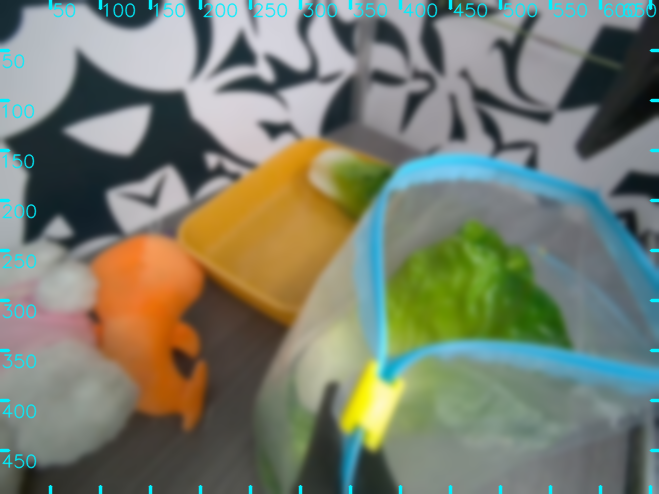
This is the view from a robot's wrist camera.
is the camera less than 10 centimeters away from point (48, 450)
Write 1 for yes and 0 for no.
0

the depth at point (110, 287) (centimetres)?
31.3 centimeters

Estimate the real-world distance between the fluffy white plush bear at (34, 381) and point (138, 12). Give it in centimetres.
41.9 centimeters

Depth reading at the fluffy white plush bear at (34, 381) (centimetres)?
23.8 centimeters

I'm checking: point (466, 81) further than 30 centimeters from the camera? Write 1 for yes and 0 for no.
1

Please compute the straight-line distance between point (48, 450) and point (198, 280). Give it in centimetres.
19.2 centimeters

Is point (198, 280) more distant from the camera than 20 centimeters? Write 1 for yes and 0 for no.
1

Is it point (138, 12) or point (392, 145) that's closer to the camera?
Point (138, 12)

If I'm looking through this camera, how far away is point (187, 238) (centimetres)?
40.5 centimeters

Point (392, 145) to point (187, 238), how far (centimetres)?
55.8 centimeters

